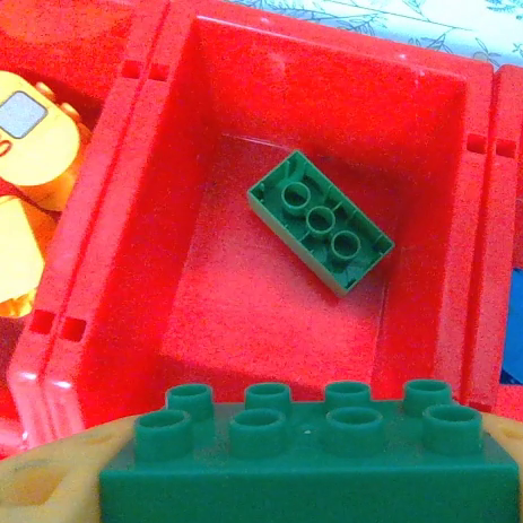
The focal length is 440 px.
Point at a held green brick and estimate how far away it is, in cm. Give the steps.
Pixel: (310, 471)
Edges: (110, 461), (514, 461)
Apparent span = 514 - 110 = 404 px
Actual span ~ 5.8 cm
Distance from the camera = focal length * actual span / apparent span = 440 * 5.8 / 404 = 6.3 cm
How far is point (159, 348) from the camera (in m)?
0.200
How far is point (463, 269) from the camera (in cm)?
14.1
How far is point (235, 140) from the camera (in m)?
0.227
